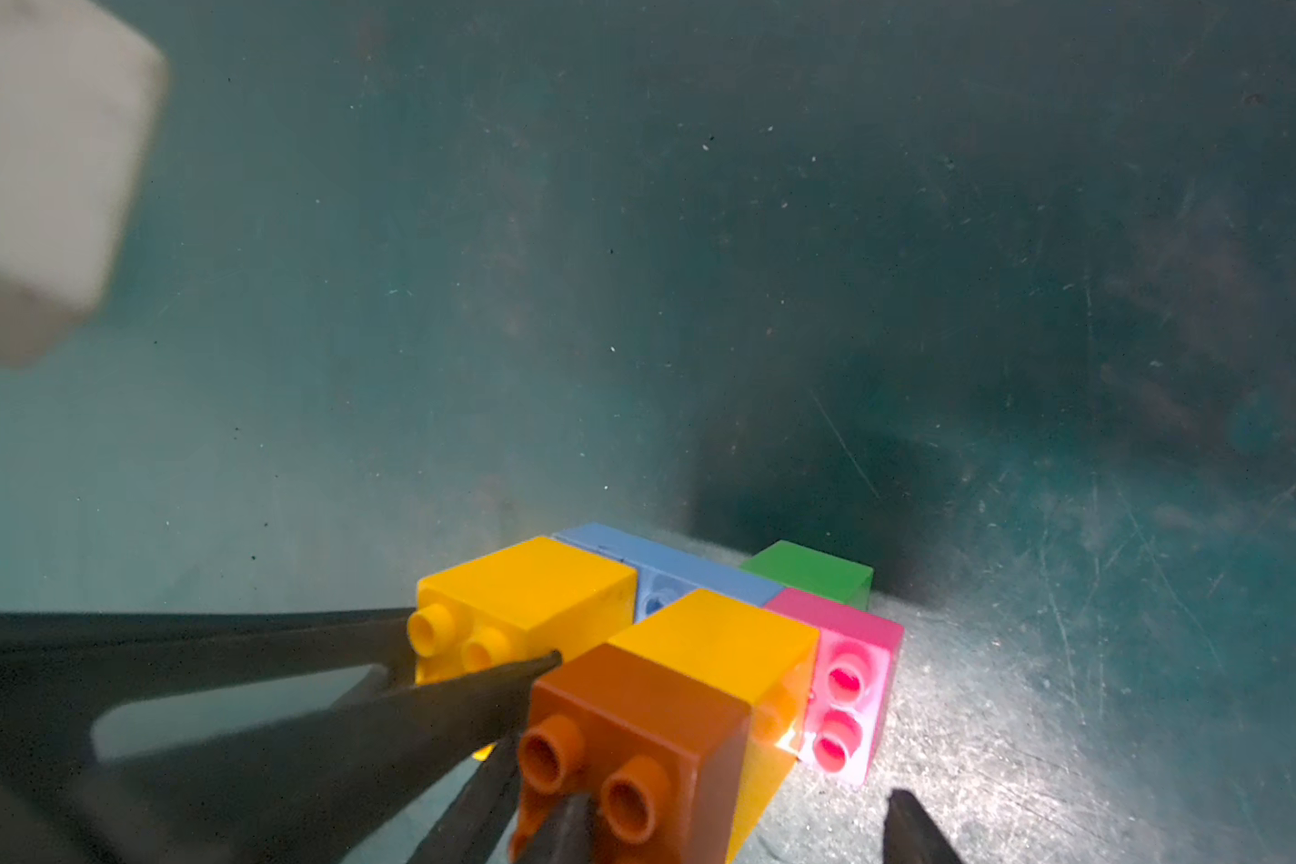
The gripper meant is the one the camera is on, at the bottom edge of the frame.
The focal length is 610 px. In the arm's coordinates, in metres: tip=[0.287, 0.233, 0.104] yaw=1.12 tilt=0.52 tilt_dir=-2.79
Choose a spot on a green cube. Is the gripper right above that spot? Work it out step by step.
Green cube: pixel (827, 571)
Spot straight below the gripper: (722, 835)
Gap right in the image ~ -0.002 m
Gap up in the image ~ 0.021 m
Image right, in the arm's axes = (cos(yaw), sin(yaw)) = (cos(1.12), sin(1.12)) = (0.436, 0.900)
Image up, in the arm's axes = (-sin(yaw), cos(yaw)) = (-0.900, 0.436)
Move = gap right * image right + gap up * image up = -0.002 * (0.436, 0.900) + 0.021 * (-0.900, 0.436) = (-0.020, 0.007) m
Goal = tip + move = (0.287, 0.233) + (-0.020, 0.007) = (0.267, 0.240) m
Length of the move = sqrt((-0.020)**2 + 0.007**2) = 0.021 m
Lined up (within 0.02 m)? 0.021 >= 0.02, so no
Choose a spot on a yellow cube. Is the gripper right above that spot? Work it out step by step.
Yellow cube: pixel (536, 597)
Spot straight below the gripper: (722, 835)
Gap right in the image ~ -0.047 m
Gap up in the image ~ 0.026 m
Image right, in the arm's axes = (cos(yaw), sin(yaw)) = (cos(1.12), sin(1.12)) = (0.436, 0.900)
Image up, in the arm's axes = (-sin(yaw), cos(yaw)) = (-0.900, 0.436)
Move = gap right * image right + gap up * image up = -0.047 * (0.436, 0.900) + 0.026 * (-0.900, 0.436) = (-0.044, -0.031) m
Goal = tip + move = (0.287, 0.233) + (-0.044, -0.031) = (0.243, 0.202) m
Length of the move = sqrt((-0.044)**2 + (-0.031)**2) = 0.054 m
Lined up (within 0.02 m)? 0.054 >= 0.02, so no
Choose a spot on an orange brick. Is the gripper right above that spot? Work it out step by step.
Orange brick: pixel (638, 738)
Spot straight below the gripper: (722, 835)
Gap right in the image ~ -0.007 m
Gap up in the image ~ 0.020 m
Image right, in the arm's axes = (cos(yaw), sin(yaw)) = (cos(1.12), sin(1.12)) = (0.436, 0.900)
Image up, in the arm's axes = (-sin(yaw), cos(yaw)) = (-0.900, 0.436)
Move = gap right * image right + gap up * image up = -0.007 * (0.436, 0.900) + 0.020 * (-0.900, 0.436) = (-0.021, 0.002) m
Goal = tip + move = (0.287, 0.233) + (-0.021, 0.002) = (0.266, 0.235) m
Length of the move = sqrt((-0.021)**2 + 0.002**2) = 0.021 m
Lined up (within 0.02 m)? 0.021 >= 0.02, so no
